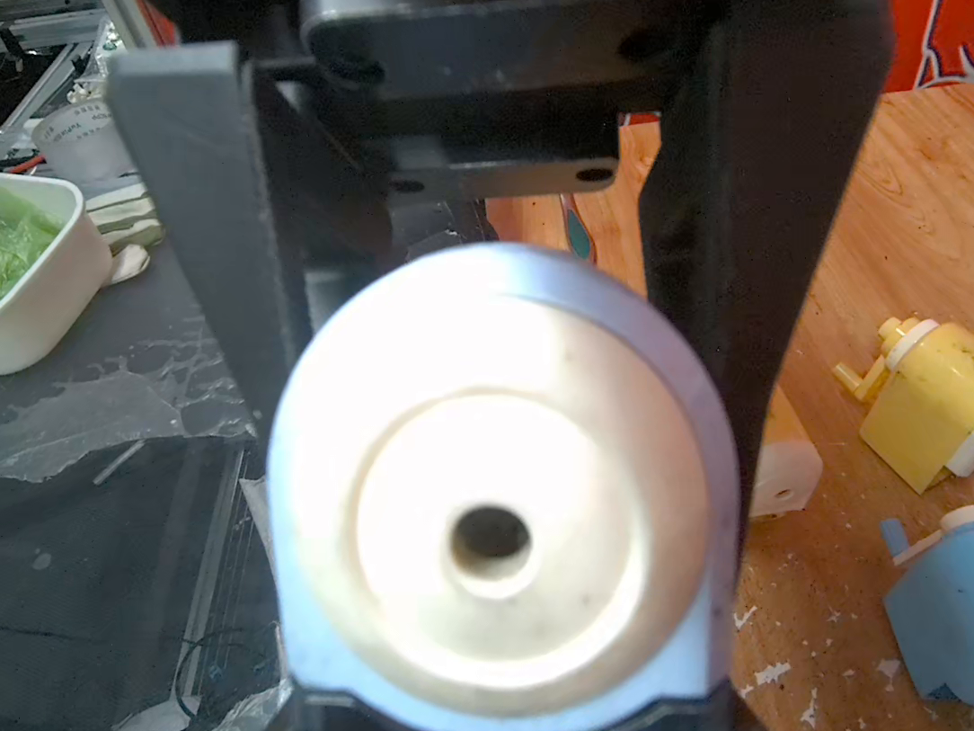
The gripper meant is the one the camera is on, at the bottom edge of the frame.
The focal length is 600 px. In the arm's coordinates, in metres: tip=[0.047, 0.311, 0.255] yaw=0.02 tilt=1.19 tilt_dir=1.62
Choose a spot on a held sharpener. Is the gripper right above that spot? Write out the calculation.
Held sharpener: pixel (495, 490)
Spot straight below the gripper: (517, 716)
Error right in the image ≈ 0.001 m
Error up in the image ≈ 0.006 m
Image right, in the arm's axes = (cos(yaw), sin(yaw)) = (cos(0.02), sin(0.02)) = (1.000, 0.020)
Image up, in the arm's axes = (-sin(yaw), cos(yaw)) = (-0.020, 1.000)
Move = error right × image right + error up × image up = 0.001 × (1.000, 0.020) + 0.006 × (-0.020, 1.000) = (0.001, 0.006) m
Goal = tip + move = (0.047, 0.311) + (0.001, 0.006) = (0.048, 0.317) m
Length of the move = √(0.001² + 0.006²) = 0.006 m
Lined up (within 0.02 m)? 0.006 < 0.02, so yes
